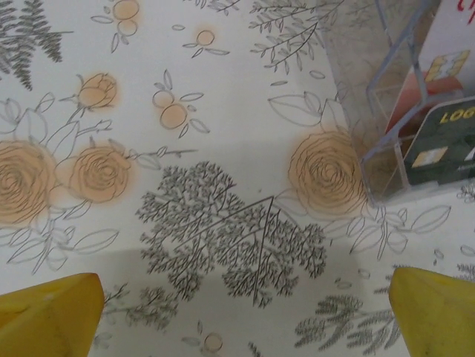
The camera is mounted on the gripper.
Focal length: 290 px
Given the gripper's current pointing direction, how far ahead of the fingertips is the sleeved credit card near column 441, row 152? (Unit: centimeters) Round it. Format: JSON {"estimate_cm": 3}
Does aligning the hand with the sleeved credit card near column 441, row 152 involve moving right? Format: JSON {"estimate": true}
